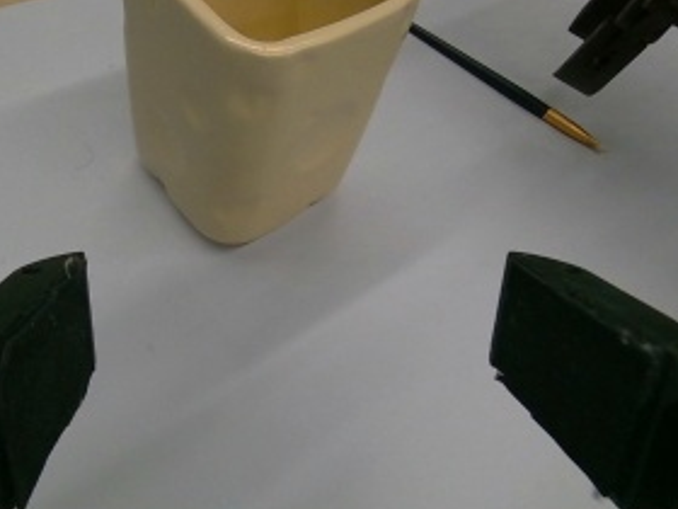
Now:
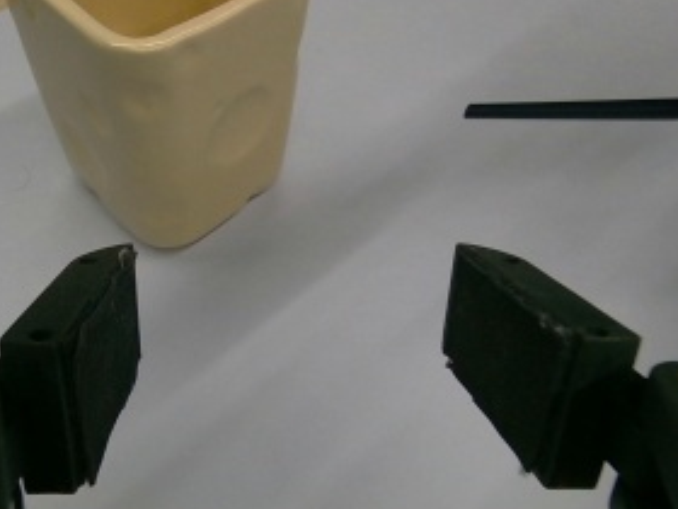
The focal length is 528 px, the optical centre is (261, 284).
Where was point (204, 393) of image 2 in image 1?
[249, 390]
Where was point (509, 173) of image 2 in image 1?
[555, 214]
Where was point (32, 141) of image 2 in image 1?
[98, 121]
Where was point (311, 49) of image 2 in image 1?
hidden
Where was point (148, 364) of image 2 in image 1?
[197, 355]
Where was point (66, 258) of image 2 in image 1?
[124, 240]
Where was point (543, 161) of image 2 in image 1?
[588, 207]
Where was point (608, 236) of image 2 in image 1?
[644, 288]
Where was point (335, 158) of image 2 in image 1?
[390, 178]
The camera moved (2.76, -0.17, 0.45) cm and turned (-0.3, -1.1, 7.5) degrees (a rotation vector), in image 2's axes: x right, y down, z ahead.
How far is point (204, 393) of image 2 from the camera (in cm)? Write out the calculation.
Same point in image 1: (249, 390)
Lens distortion: small
Corrected for the turn = (249, 390) rotated by (0.3, 1.1, -7.5) degrees = (273, 387)
Disparity in x = 273 - 204 = 69 px
Pixels from centre = 273 - 261 = 12 px
Depth = (focal length * move right - pixels from centre * move ahead) / disparity = (528 * 2.76 - 12 * 0.45) / 69 = (1457.28 - 5.4) / 69 = 1451.88 / 69 = 21.0 cm
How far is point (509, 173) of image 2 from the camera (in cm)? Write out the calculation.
Same point in image 1: (555, 214)
Lens distortion: small
Corrected for the turn = (555, 214) rotated by (0.3, 1.1, -7.5) degrees = (557, 172)
Disparity in x = 557 - 509 = 48 px
Pixels from centre = 557 - 261 = 296 px
Depth = (focal length * move right - pixels from centre * move ahead) / disparity = (528 * 2.76 - 296 * 0.45) / 48 = (1457.28 - 133.2) / 48 = 1324.08 / 48 = 27.6 cm
